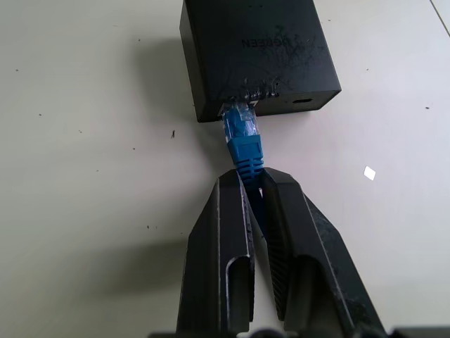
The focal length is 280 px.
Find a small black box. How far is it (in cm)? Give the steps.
Position in the image: (260, 51)
Edge pixels: (186, 61), (327, 46)
Size in the image = sqrt((327 - 186)^2 + (61 - 46)^2) = 142 px
Physical size ≈ 5.4 cm
Depth = focal length * physical size / size in the image = 280 * 5.4 / 142 = 10.6 cm
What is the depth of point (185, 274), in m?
0.060
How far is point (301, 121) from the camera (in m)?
0.117
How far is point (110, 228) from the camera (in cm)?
9.1
